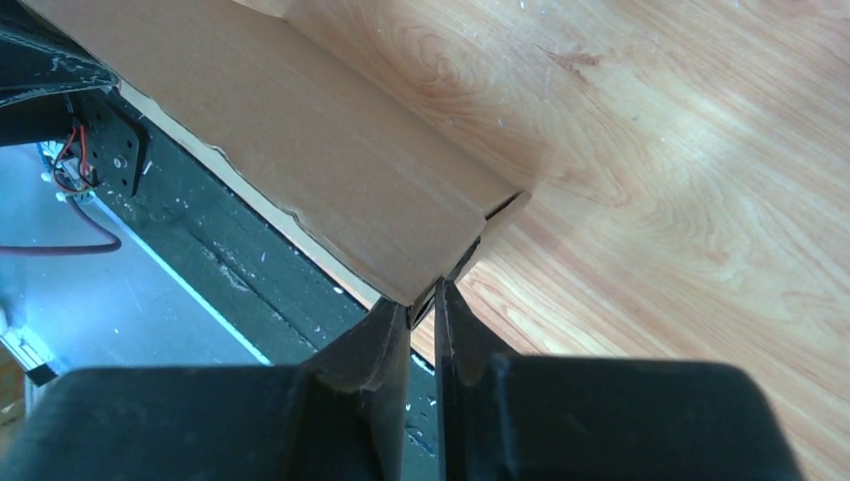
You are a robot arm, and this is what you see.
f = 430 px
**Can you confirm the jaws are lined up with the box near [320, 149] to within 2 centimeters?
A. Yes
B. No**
B

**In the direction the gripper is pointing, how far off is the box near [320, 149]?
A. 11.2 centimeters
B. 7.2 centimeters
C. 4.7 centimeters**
C

